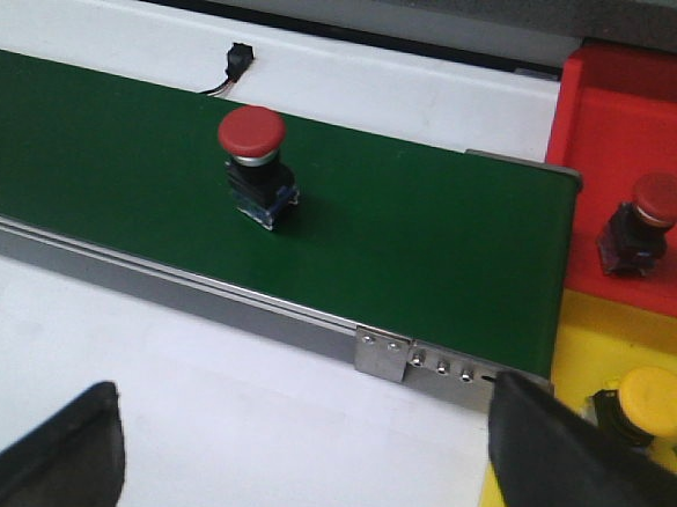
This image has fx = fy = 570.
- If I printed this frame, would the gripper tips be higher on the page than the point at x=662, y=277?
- no
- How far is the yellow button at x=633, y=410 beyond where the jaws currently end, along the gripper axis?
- 15.4cm
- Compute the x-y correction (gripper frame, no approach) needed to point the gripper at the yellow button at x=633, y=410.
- 16.6cm to the right, 10.3cm down
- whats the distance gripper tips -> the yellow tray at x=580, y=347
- 33.0cm
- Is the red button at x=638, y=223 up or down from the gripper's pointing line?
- down
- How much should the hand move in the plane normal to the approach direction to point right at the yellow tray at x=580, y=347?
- 18.3cm to the right, 11.8cm down
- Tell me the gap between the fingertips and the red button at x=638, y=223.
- 33.6cm
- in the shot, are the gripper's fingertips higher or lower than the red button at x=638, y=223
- lower
